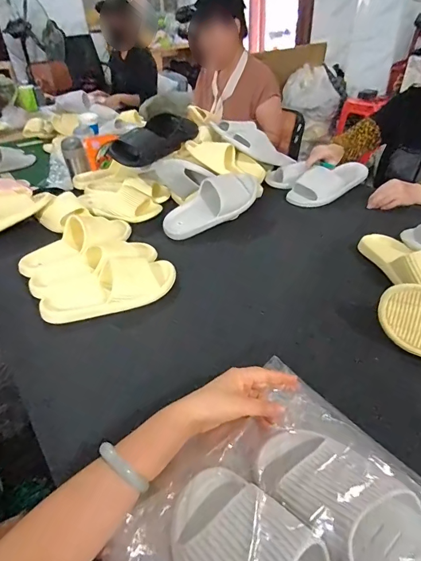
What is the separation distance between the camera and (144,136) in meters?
1.041

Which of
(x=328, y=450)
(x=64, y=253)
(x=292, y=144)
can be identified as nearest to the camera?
(x=328, y=450)

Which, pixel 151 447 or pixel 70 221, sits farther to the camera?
pixel 70 221

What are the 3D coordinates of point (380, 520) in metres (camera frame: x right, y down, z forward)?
(0.170, 0.240, 0.369)

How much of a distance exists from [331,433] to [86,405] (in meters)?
0.423

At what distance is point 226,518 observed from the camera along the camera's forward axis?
35.4cm

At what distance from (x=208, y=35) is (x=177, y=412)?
1743 millimetres

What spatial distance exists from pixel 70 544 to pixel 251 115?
165.5 centimetres

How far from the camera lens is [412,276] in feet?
2.138

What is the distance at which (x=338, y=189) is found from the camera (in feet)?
3.250

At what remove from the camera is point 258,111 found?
1.630 meters

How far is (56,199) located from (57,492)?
2.457 ft

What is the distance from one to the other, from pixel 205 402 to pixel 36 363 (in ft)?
1.227

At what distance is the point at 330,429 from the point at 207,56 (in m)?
1.774

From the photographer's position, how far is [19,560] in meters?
0.334

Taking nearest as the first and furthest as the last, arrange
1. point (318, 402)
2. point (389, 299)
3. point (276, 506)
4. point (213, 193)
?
point (276, 506) < point (318, 402) < point (389, 299) < point (213, 193)

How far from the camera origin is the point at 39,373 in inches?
25.78

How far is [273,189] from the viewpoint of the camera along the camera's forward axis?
1090 millimetres

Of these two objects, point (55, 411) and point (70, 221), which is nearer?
point (55, 411)

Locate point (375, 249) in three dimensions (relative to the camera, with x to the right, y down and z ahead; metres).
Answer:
(0.341, -0.063, 0.764)

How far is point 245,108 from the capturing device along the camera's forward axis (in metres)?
1.660

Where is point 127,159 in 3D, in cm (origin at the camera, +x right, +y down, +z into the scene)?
(-23.2, -33.7, 102.6)

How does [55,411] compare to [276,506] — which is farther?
[55,411]
